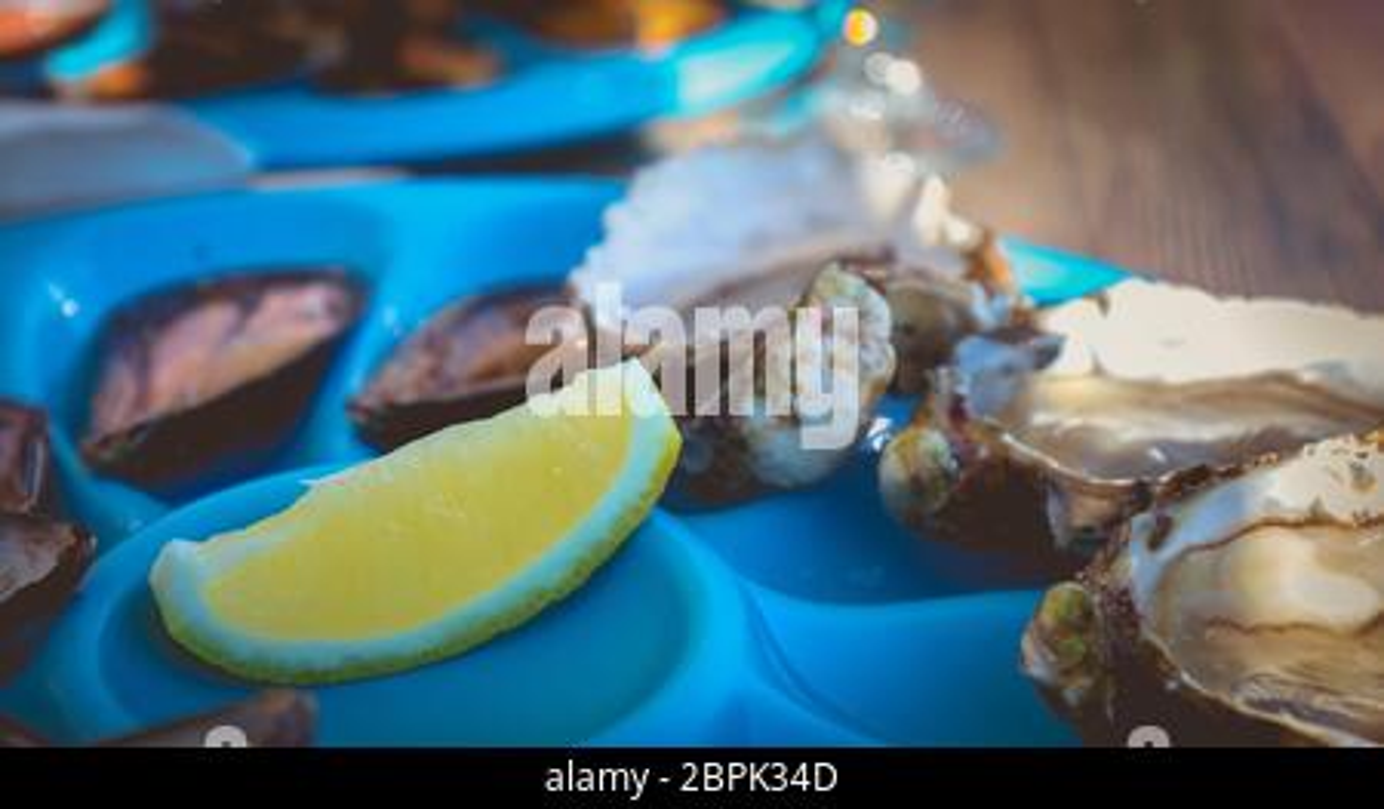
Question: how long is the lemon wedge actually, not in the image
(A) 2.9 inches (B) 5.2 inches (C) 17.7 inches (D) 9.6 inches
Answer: (A) 2.9 inches

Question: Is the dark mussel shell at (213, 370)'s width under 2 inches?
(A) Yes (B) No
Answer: (A) Yes

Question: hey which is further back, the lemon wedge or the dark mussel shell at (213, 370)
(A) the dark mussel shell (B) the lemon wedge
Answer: (A) the dark mussel shell

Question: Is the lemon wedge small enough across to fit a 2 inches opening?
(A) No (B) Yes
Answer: (B) Yes

